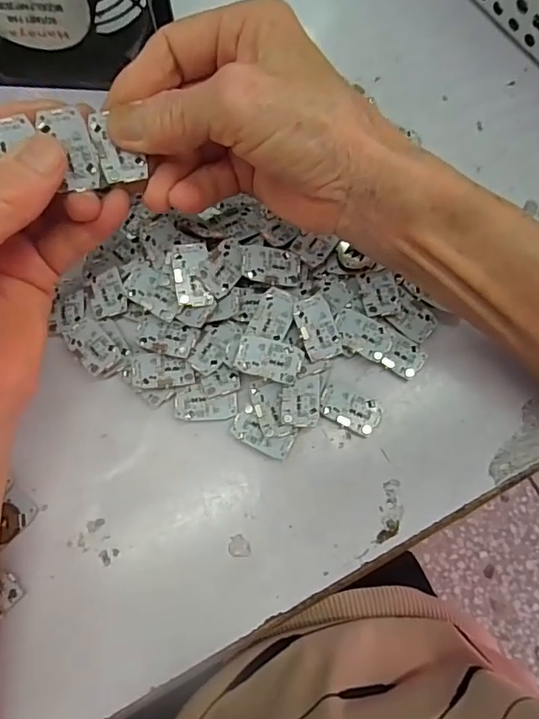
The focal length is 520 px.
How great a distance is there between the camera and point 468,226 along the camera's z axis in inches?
7.75

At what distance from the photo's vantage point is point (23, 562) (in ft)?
0.778

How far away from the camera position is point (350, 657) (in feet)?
1.133

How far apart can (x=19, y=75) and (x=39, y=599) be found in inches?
10.90

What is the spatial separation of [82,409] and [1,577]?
0.264 ft

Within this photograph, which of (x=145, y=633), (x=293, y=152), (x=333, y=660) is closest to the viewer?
(x=293, y=152)

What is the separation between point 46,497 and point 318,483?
0.421ft

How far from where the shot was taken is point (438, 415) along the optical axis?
252 millimetres

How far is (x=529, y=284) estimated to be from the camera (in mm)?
202

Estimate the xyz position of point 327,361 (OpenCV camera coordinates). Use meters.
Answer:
(0.027, 0.001, 0.246)

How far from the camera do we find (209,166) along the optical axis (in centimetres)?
23.0

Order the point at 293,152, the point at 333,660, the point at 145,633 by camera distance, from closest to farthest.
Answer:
the point at 293,152, the point at 145,633, the point at 333,660

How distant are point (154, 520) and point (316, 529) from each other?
76 mm

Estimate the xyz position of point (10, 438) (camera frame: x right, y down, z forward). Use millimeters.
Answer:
(-104, 32, 209)

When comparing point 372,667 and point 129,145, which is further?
point 372,667

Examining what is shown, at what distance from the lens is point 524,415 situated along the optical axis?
253 millimetres

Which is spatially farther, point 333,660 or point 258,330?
point 333,660

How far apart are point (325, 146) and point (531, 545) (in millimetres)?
1050

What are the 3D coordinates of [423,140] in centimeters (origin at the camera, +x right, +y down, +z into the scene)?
(8.5, -12.1, 28.7)

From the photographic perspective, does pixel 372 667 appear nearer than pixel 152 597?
No

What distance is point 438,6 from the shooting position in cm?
30.3

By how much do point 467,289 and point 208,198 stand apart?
11.6 cm

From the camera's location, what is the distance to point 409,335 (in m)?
0.258
